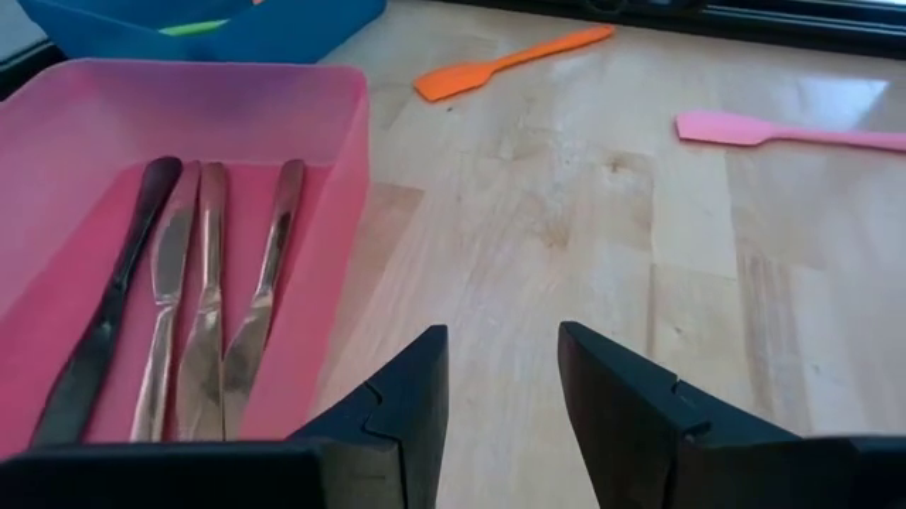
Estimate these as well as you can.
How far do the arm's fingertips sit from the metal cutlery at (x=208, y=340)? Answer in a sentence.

That's about 17.3 cm.

